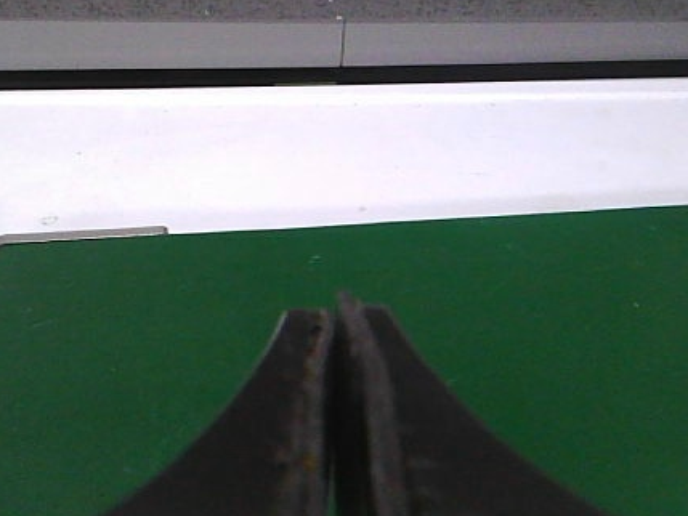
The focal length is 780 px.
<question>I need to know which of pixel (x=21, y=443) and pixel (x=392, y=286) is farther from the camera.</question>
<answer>Pixel (x=392, y=286).</answer>
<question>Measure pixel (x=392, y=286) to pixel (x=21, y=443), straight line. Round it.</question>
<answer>16 cm.</answer>
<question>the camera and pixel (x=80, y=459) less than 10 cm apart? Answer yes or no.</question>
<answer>No.</answer>
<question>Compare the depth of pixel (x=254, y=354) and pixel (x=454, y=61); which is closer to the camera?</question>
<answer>Pixel (x=254, y=354).</answer>
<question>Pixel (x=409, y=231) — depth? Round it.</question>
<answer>37 cm.</answer>
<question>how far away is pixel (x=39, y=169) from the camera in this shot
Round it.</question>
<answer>47 cm.</answer>
